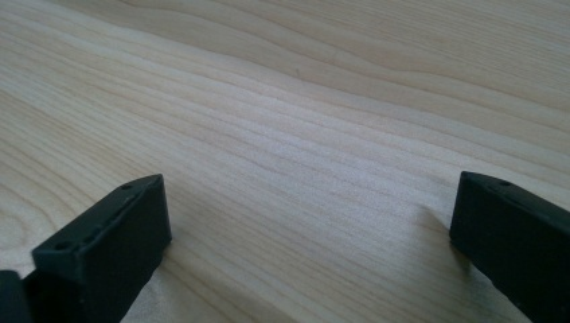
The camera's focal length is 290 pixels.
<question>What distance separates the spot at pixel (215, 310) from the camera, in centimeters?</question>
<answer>approx. 8.7 cm</answer>
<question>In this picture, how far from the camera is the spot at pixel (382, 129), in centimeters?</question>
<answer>approx. 11.6 cm</answer>
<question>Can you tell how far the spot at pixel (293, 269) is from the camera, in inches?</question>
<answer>approx. 3.6 in</answer>
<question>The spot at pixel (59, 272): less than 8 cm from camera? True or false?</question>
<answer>true</answer>
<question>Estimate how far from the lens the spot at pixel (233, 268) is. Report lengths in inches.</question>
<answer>approx. 3.6 in</answer>
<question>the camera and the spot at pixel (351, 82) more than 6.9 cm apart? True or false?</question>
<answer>true</answer>
